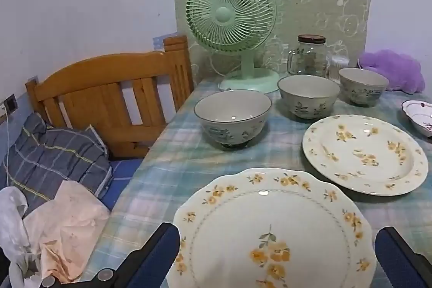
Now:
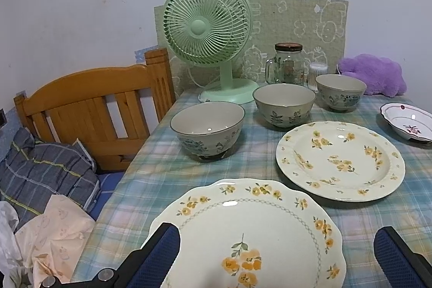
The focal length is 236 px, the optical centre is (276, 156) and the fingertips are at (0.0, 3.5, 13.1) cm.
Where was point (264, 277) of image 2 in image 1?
[292, 268]
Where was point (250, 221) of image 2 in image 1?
[277, 212]
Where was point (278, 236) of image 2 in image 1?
[307, 228]
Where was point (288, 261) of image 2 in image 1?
[316, 253]
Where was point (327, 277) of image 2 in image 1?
[357, 270]
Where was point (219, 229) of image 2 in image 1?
[246, 219]
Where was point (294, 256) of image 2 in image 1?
[323, 248]
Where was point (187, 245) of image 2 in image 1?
[213, 236]
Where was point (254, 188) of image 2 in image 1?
[282, 179]
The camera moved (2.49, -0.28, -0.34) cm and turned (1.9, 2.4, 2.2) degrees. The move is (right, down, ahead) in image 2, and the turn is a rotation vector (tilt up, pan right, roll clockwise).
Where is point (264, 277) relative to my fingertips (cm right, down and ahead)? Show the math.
Match in image 1: (292, 268)
Lens distortion: too large to triangulate
Estimated depth ≈ 22.2 cm
Right of the camera ≈ -1.2 cm
Down from the camera ≈ 12.4 cm
Offset = (right, down, depth) - fingertips = (-1.2, 12.4, 22.2) - (0.0, 3.5, 13.1) = (-1.2, 8.9, 9.1) cm
Between the fingers? no
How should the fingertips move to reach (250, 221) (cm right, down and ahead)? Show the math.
Match in image 1: (277, 212)
Lens distortion: too large to triangulate
Estimated depth ≈ 27.9 cm
Right of the camera ≈ -3.2 cm
Down from the camera ≈ 7.9 cm
Offset = (right, down, depth) - fingertips = (-3.2, 7.9, 27.9) - (0.0, 3.5, 13.1) = (-3.2, 4.4, 14.8) cm
Between the fingers? no
